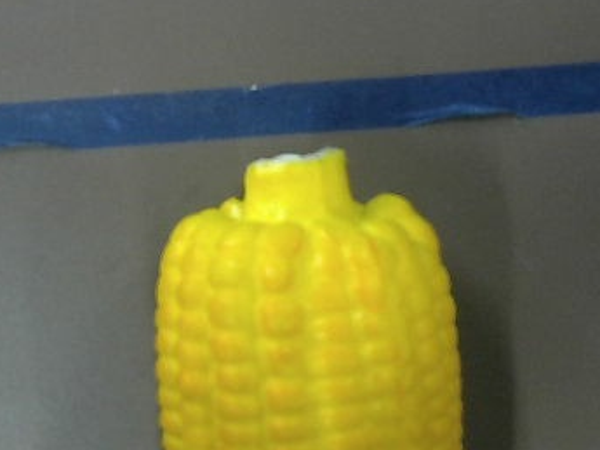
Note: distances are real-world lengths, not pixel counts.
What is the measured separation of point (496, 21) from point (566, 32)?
14mm

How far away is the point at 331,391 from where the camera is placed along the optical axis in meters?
0.12

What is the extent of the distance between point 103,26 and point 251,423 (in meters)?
0.08

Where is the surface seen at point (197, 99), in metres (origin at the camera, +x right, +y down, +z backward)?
(-0.020, -0.025, -0.157)

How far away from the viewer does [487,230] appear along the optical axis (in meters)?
0.16

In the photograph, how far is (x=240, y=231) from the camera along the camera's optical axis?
126 millimetres

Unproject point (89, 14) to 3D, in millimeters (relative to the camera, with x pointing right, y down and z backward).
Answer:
(-41, -41, -155)

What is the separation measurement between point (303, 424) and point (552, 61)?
88 mm

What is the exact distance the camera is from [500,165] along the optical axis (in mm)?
161

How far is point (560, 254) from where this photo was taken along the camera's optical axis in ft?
0.54

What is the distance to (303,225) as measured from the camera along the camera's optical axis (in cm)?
12.4

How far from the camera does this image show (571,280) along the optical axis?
0.539ft

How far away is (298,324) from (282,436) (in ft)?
0.06

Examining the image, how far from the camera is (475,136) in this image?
16.0 cm

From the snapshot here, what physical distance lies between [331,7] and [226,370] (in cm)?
7.5

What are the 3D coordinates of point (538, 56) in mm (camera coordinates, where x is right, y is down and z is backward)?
(47, -33, -159)

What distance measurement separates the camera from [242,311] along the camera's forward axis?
0.400 ft

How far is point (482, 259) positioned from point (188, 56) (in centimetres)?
7.1
